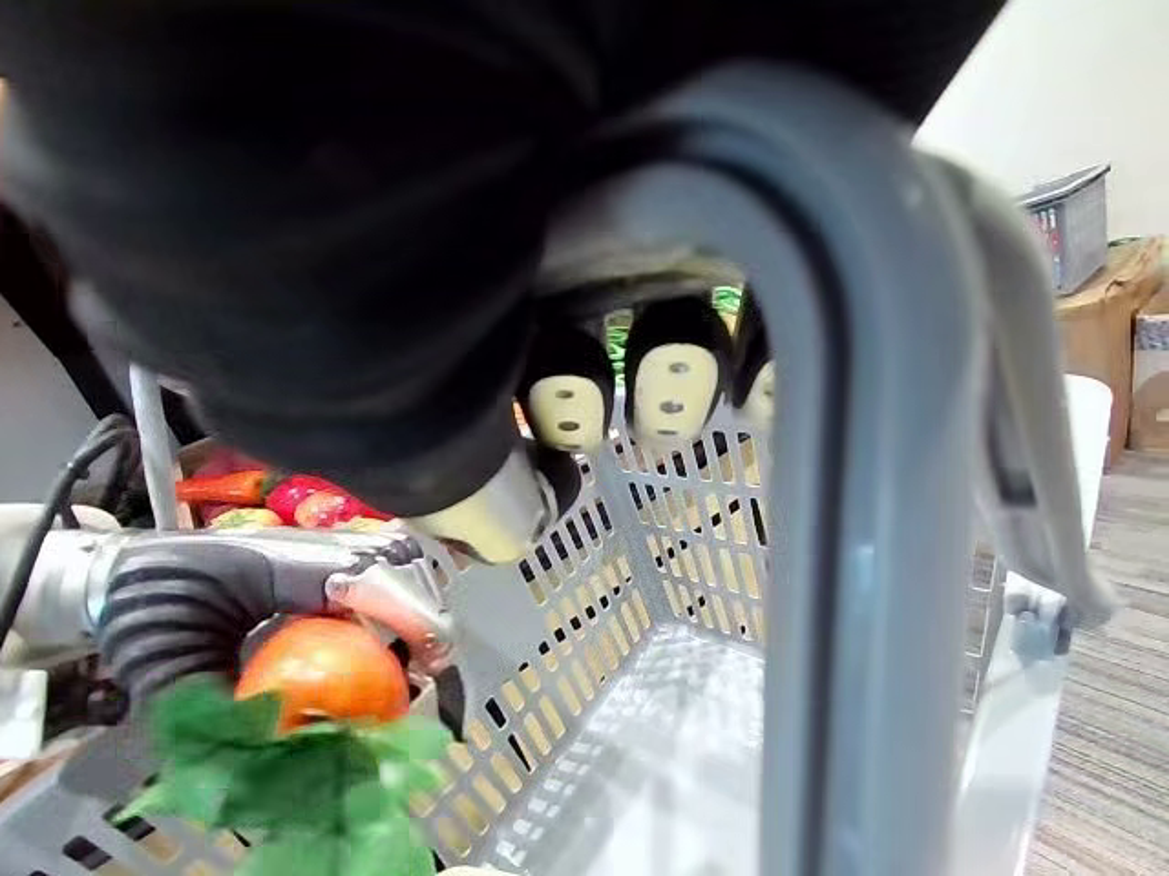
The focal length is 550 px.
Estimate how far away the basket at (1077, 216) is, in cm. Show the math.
Physical span ≈ 18.7 cm
Opposite edges: (1062, 177), (1098, 268)
Span in the image = √((1098 - 1062)² + (268 - 177)²) = 98 px
Distance from the camera = focal length × physical span / span in the image = 550 × 18.7 / 98 = 104.9 cm
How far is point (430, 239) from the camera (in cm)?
5.2
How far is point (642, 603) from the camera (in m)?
0.40
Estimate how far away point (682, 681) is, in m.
0.37
